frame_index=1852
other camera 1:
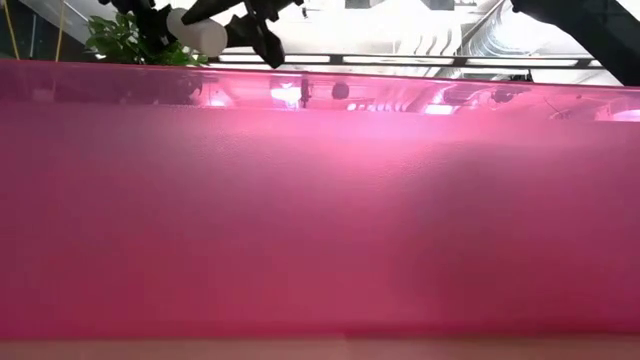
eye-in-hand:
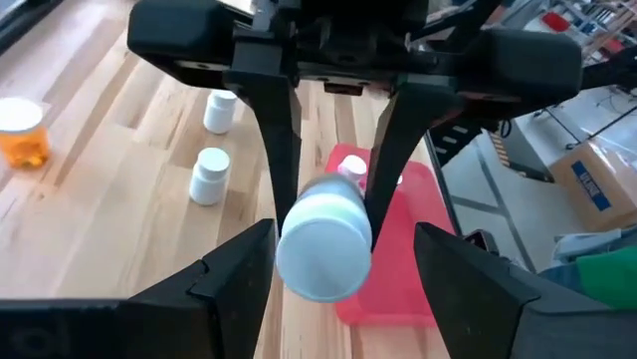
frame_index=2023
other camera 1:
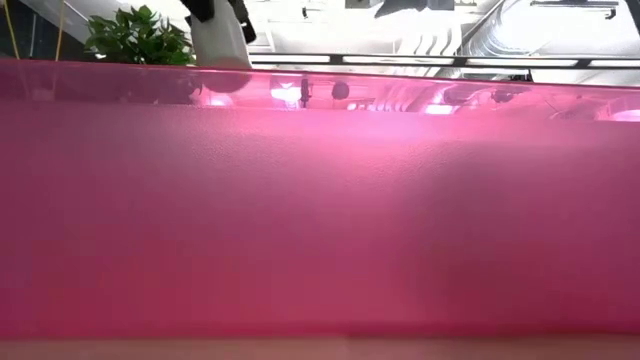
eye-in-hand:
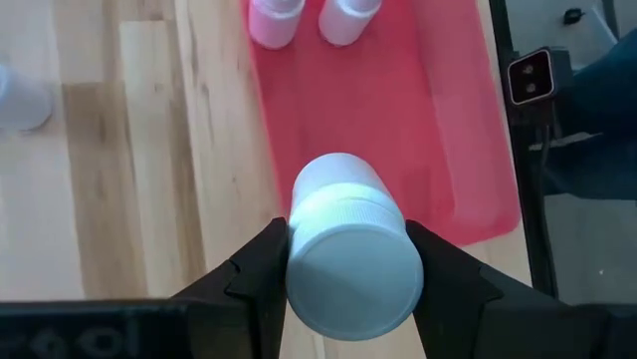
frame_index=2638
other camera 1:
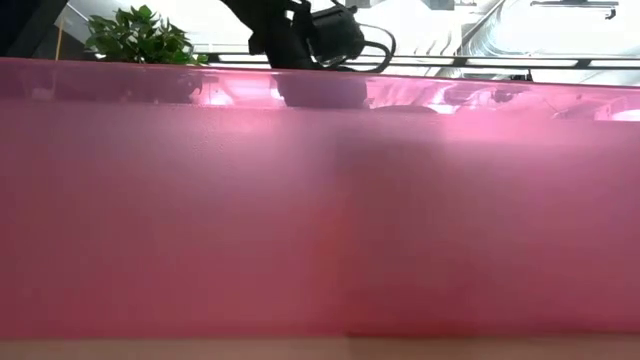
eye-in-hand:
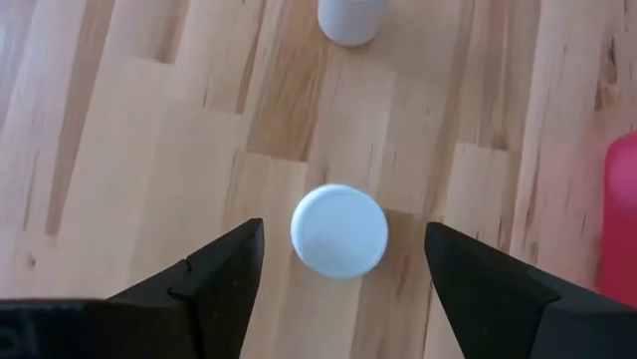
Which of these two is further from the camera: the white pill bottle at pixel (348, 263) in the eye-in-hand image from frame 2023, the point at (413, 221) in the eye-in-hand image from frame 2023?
The point at (413, 221) in the eye-in-hand image from frame 2023
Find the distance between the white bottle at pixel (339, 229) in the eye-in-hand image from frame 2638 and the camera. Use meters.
0.122 m
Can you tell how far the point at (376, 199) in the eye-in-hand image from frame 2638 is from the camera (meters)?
0.195 m
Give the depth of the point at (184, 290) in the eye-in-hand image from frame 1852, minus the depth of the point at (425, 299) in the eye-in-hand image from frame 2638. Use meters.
-0.132 m
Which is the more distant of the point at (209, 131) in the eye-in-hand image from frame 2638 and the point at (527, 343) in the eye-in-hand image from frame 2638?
The point at (209, 131) in the eye-in-hand image from frame 2638
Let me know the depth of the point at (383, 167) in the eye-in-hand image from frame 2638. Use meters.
0.197 m
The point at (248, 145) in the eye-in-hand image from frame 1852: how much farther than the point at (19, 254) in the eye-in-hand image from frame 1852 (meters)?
0.204 m
